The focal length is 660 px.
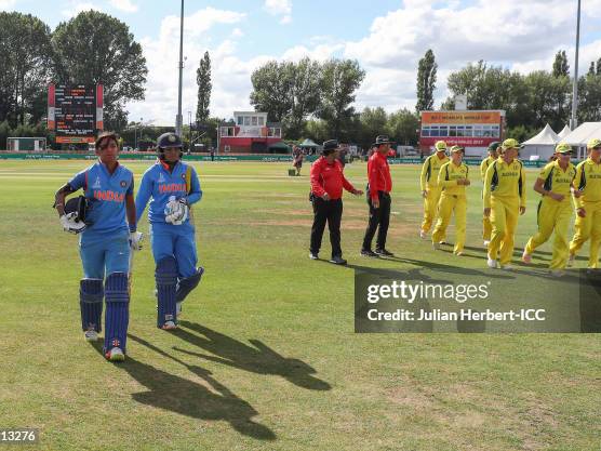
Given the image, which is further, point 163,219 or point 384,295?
point 384,295

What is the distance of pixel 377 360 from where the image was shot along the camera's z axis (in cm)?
540

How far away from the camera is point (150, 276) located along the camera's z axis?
9.11 meters

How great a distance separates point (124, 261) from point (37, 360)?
105 cm

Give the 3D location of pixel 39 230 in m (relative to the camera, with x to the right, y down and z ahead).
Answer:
(-5.36, 0.11, 13.49)

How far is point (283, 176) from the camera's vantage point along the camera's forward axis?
38712 mm

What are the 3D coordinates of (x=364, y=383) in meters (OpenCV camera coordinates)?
(0.48, 1.17, 4.88)

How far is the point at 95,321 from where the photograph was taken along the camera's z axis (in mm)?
5864

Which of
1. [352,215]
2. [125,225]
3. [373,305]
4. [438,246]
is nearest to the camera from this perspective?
[125,225]

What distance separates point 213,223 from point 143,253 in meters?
4.41

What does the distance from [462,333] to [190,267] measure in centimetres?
268

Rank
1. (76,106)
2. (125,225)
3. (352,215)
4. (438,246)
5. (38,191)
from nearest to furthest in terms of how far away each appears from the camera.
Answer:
1. (125,225)
2. (438,246)
3. (352,215)
4. (38,191)
5. (76,106)

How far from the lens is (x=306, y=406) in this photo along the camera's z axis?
14.5ft

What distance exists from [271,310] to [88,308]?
2017mm

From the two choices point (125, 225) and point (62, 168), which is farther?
point (62, 168)

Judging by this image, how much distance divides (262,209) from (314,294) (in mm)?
11072

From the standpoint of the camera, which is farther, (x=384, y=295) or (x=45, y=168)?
(x=45, y=168)

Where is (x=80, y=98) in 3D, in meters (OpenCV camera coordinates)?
(-23.71, -13.63, 70.87)

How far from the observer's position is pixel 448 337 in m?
6.11

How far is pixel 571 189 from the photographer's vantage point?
9.30 metres

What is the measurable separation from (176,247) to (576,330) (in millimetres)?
3971

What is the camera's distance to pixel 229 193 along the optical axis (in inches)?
969

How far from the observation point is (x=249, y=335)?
611cm
